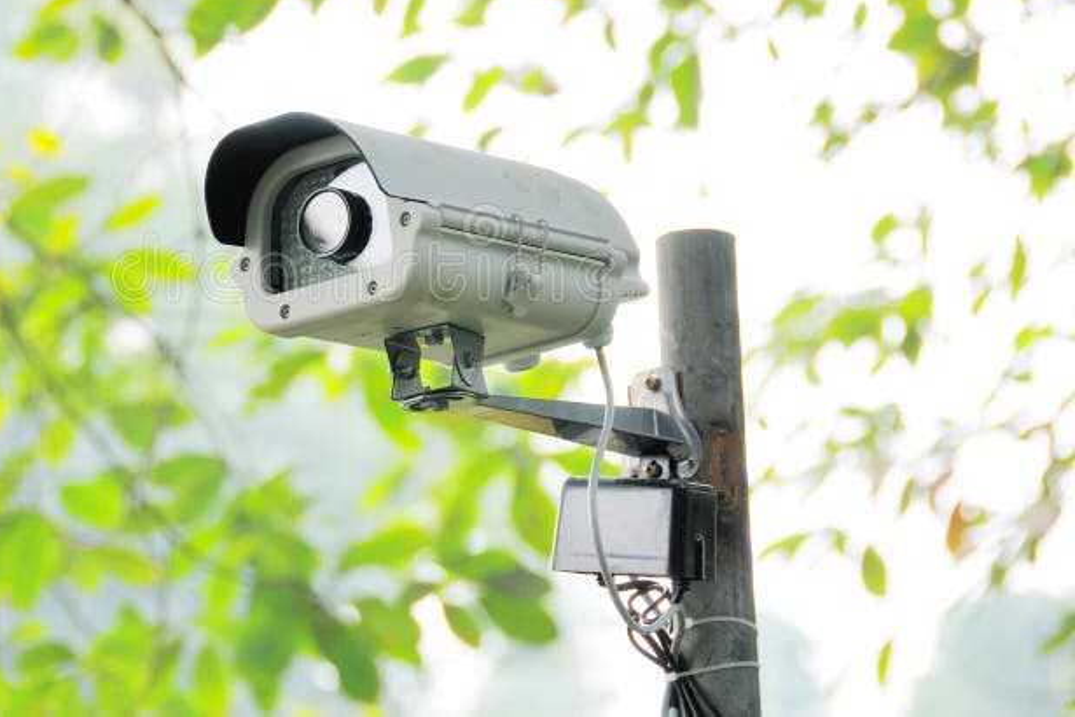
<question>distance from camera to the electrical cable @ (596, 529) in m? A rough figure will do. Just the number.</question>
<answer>1.5</answer>
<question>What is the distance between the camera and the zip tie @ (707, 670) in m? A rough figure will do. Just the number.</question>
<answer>1.5</answer>
